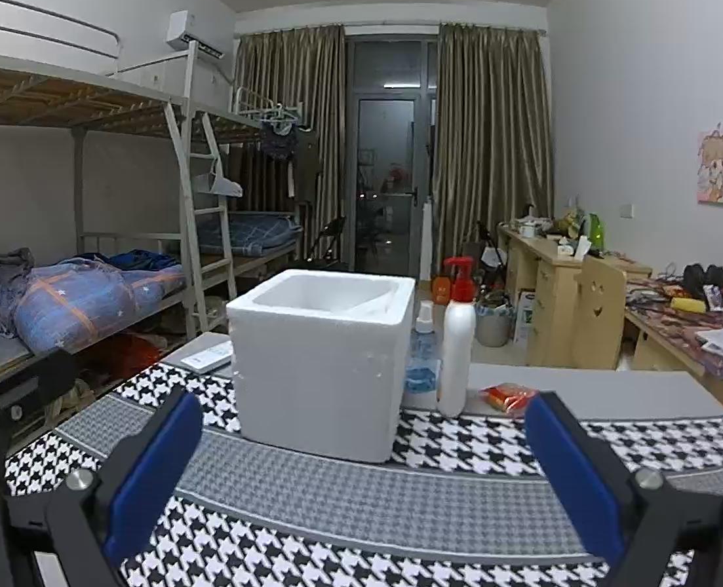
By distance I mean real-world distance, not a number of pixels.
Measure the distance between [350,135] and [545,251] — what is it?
104.09 inches

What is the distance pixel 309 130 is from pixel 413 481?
393.5 centimetres

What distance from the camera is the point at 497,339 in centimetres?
262.7

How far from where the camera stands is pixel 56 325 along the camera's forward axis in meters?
1.071

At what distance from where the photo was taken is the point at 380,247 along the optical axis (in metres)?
4.248

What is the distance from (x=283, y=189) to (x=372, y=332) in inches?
154.38

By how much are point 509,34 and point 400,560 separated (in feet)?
14.400

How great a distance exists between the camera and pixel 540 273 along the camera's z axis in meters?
2.070

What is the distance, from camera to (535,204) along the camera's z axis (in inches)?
142.41

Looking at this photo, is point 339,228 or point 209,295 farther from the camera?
point 339,228

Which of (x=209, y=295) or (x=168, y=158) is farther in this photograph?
(x=168, y=158)

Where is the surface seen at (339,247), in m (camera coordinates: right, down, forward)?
(-0.232, -0.480, 4.169)

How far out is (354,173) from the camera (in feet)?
13.363

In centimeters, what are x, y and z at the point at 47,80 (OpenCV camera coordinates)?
(-125.1, -82.8, 105.4)

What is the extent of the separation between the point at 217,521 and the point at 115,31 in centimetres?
333.5

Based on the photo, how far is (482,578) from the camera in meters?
0.247

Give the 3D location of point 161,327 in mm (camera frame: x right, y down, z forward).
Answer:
(-1351, 241, 2479)

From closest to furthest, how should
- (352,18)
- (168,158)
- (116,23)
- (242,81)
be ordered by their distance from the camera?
(116,23), (168,158), (352,18), (242,81)

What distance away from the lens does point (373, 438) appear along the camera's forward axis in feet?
1.276

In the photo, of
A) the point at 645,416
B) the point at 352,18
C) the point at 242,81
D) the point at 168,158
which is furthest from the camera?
the point at 242,81

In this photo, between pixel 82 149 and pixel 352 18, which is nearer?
pixel 82 149

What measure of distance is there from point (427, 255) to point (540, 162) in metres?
1.503

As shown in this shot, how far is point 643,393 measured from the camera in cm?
51.3
